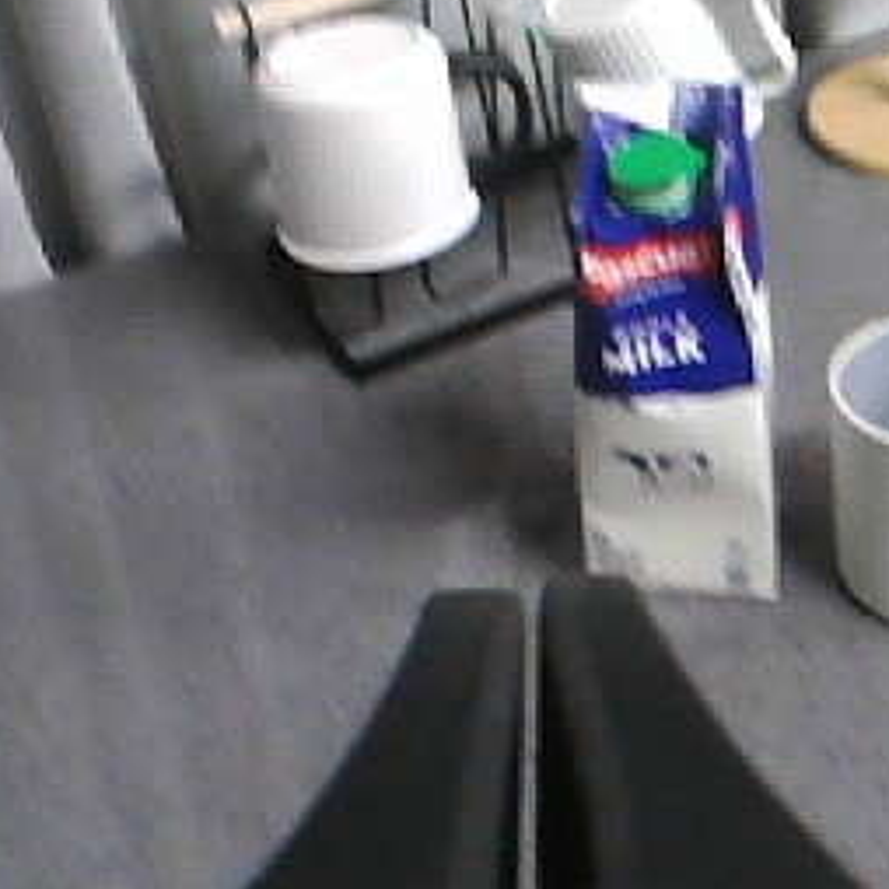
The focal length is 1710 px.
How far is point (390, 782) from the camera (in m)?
0.087
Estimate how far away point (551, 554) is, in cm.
72.2
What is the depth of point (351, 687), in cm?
67.0
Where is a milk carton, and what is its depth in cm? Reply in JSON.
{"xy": [670, 302], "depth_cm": 61.3}
